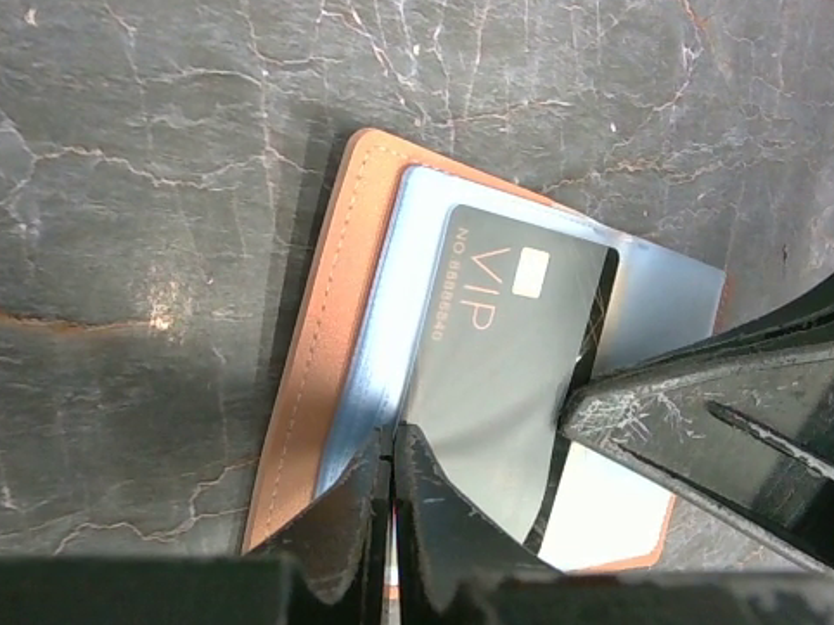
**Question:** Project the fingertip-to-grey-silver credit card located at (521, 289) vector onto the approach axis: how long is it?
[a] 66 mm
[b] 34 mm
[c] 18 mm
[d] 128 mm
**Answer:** b

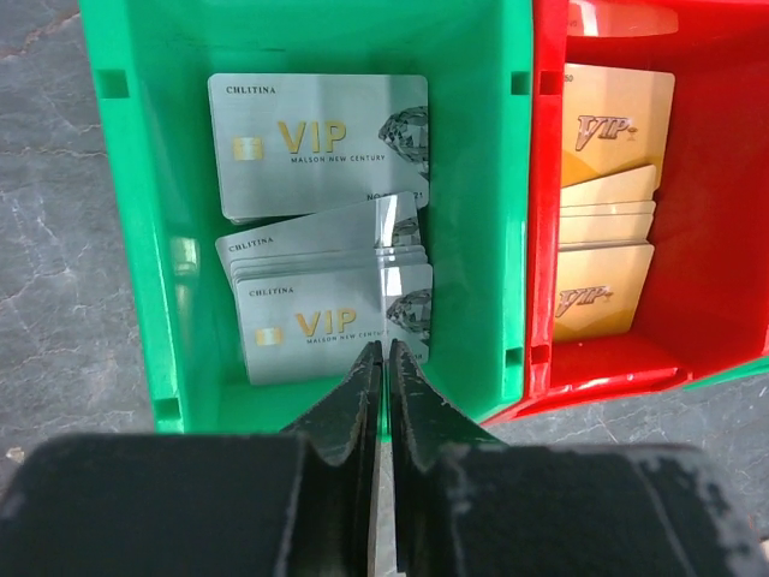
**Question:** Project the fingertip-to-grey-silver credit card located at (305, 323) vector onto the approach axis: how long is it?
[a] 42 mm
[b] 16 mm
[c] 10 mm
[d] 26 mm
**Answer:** a

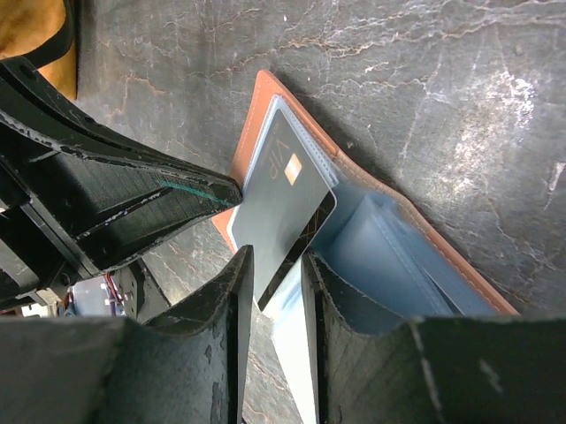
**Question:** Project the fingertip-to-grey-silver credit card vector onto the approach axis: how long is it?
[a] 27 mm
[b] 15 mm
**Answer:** b

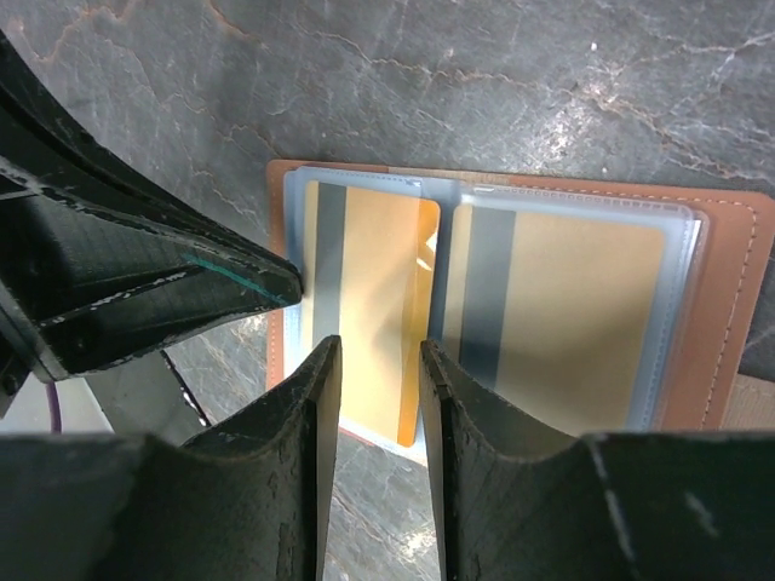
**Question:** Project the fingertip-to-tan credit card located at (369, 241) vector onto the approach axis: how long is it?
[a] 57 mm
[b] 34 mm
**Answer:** b

